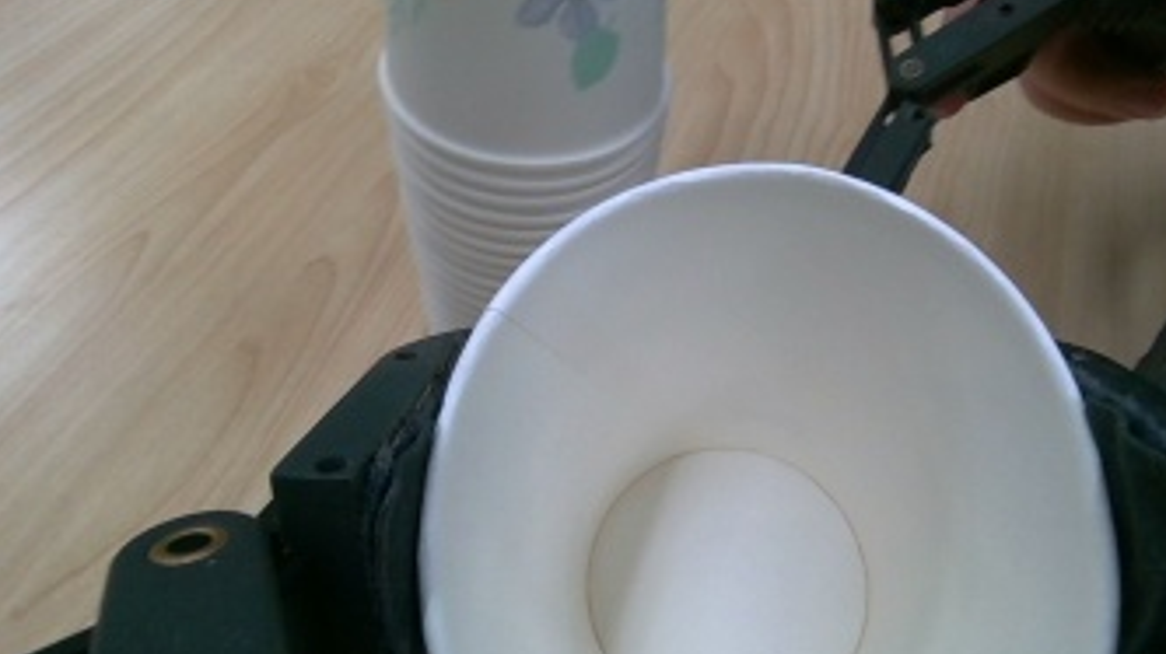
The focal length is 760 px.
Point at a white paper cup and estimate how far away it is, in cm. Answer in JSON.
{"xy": [758, 491], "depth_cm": 10.8}
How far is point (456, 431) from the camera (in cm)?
7.7
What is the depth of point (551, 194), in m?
0.182
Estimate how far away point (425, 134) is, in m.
0.176
